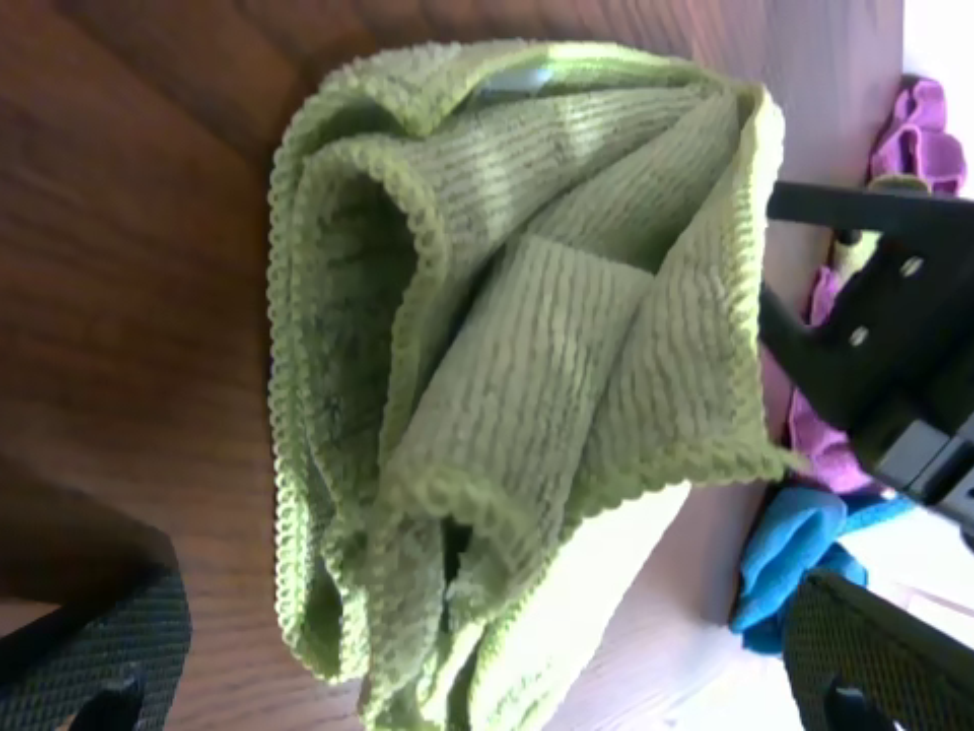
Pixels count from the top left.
approach-axis distance from fingertips to the light green cloth at pixel <520, 189>: 2.8 cm
TCP centering move for the light green cloth at pixel <520, 189>: right: 0.7 cm and up: 5.3 cm
